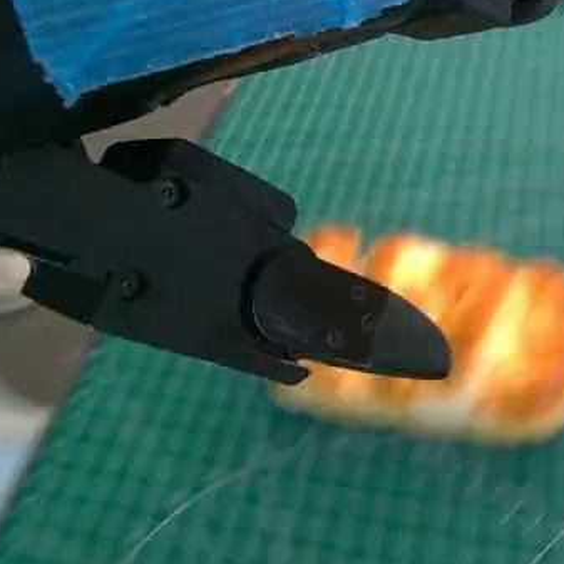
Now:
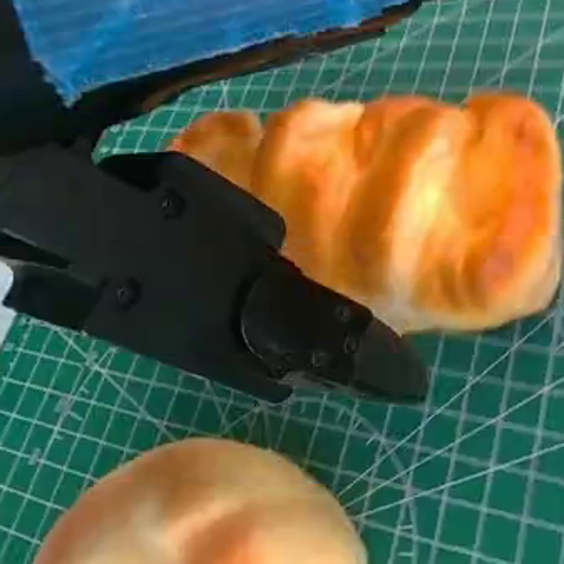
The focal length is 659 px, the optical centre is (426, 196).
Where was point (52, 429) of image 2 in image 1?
out of view
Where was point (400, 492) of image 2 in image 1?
out of view
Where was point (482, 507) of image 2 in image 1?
out of view
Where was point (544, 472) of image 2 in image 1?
out of view
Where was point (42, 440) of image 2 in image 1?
out of view
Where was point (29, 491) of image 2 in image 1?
out of view
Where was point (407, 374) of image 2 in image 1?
on the gripper
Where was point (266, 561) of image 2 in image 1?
out of view
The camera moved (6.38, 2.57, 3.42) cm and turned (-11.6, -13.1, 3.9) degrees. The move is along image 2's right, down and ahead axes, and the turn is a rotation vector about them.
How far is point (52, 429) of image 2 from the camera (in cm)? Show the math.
Match in image 1: out of view, so can't triangulate
Estimated depth ≈ 20.3 cm
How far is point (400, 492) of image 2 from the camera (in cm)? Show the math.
Match in image 1: out of view, so can't triangulate
Estimated depth ≈ 16.1 cm
